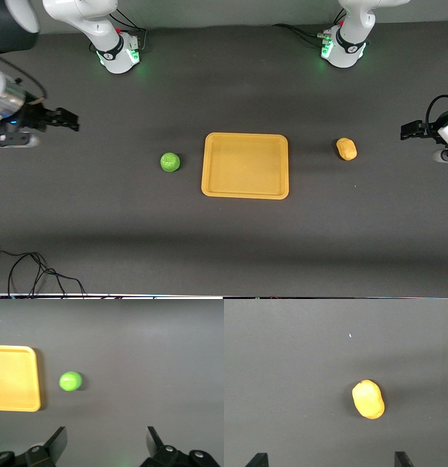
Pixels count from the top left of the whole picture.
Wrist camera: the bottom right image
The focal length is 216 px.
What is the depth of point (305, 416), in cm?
53.2
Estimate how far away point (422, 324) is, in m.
0.467
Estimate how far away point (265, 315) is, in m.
0.458
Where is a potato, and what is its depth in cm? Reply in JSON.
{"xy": [368, 399], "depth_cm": 47.2}
